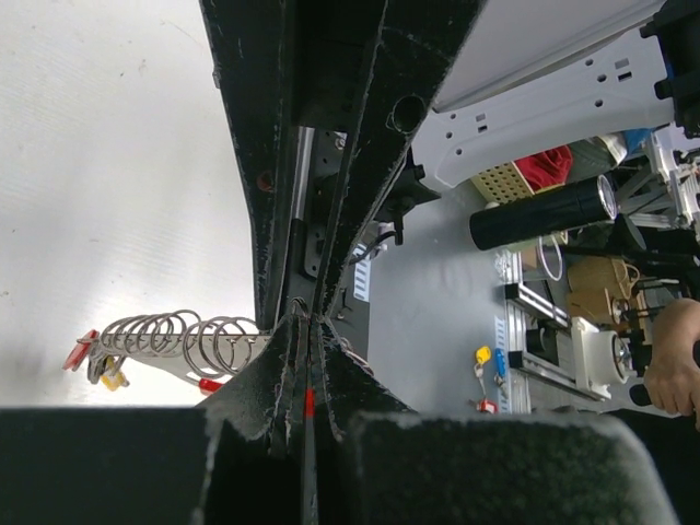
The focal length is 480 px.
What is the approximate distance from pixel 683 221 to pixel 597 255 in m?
0.602

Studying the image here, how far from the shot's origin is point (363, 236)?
603 millimetres

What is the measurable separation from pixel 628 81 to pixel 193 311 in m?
0.384

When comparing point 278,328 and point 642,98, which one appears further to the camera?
point 642,98

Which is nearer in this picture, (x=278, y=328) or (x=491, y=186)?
(x=278, y=328)

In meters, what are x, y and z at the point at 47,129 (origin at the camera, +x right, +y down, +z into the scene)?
(-0.232, -0.102, 0.346)

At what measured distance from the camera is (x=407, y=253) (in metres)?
0.680

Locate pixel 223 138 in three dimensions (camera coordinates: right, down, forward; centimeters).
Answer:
(-12.9, -12.6, 47.5)

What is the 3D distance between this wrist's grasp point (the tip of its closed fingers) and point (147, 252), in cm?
28.6

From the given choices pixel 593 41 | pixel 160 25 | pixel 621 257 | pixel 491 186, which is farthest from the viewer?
pixel 621 257

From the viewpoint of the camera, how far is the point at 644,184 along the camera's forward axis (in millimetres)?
3181

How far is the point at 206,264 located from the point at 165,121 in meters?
0.137

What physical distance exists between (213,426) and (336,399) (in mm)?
50

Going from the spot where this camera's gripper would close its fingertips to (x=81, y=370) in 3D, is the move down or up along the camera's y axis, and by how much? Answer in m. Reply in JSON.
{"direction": "down", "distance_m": 0.058}

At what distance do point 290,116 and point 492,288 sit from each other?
78.3 centimetres

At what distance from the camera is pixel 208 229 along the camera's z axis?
0.438 m

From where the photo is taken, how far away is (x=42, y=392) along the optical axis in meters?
0.305

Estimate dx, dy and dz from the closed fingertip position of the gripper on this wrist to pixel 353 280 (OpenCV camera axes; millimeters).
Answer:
(16, 2, 428)

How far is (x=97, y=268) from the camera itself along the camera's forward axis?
352 mm

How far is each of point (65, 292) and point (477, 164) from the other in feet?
1.167

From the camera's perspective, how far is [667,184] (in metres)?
3.022

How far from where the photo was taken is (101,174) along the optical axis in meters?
0.370

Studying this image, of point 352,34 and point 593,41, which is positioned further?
point 593,41

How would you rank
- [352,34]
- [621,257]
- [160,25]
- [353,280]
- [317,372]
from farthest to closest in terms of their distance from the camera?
[621,257] > [353,280] > [160,25] > [352,34] > [317,372]

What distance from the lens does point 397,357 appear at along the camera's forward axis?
0.611 meters

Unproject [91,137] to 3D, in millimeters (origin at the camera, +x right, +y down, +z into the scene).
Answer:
(-210, -102, 370)

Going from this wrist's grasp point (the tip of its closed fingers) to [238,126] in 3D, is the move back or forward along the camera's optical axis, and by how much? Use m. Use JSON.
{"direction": "back", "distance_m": 0.024}
